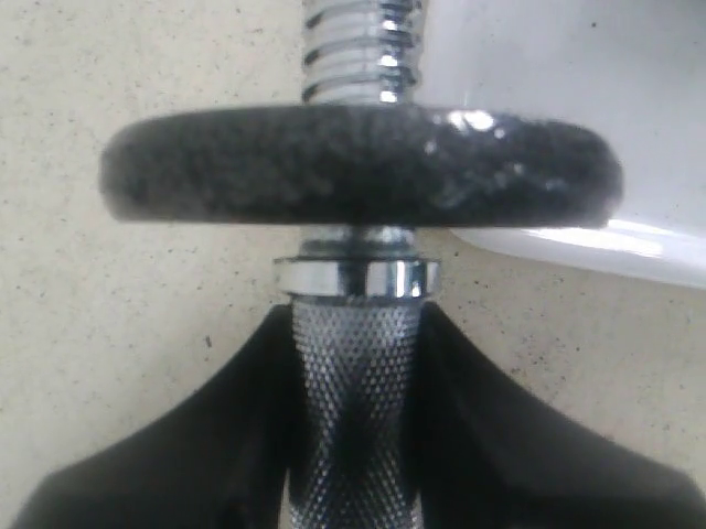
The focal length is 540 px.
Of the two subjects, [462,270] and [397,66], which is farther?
[462,270]

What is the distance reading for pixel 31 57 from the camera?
0.172 metres

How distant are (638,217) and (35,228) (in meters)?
0.186

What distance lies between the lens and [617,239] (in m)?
0.172

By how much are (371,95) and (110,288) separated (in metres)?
0.109

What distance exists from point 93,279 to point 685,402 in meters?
0.183

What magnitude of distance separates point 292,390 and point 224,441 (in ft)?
0.102

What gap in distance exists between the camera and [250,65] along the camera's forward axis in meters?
0.174

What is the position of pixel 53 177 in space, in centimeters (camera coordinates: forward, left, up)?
(16.8, 9.1, 1.9)

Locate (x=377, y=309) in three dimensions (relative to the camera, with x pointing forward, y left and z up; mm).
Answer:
(94, -5, -12)

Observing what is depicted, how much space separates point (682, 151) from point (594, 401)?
84 mm

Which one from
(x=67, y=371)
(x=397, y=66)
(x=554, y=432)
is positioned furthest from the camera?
(x=67, y=371)

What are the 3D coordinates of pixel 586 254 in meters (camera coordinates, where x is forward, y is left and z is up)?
(0.172, -0.074, -0.004)

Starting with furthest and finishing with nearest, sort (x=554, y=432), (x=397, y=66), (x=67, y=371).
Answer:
(x=67, y=371) → (x=397, y=66) → (x=554, y=432)

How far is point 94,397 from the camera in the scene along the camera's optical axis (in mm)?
159

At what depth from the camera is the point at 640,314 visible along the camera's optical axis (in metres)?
0.170

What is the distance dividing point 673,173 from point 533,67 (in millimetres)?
56

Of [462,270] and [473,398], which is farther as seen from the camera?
[462,270]

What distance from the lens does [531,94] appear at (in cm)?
17.7

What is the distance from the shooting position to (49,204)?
0.166 metres

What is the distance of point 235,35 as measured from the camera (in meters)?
0.175

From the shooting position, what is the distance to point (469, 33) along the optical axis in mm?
178

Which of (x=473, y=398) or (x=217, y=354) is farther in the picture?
(x=217, y=354)
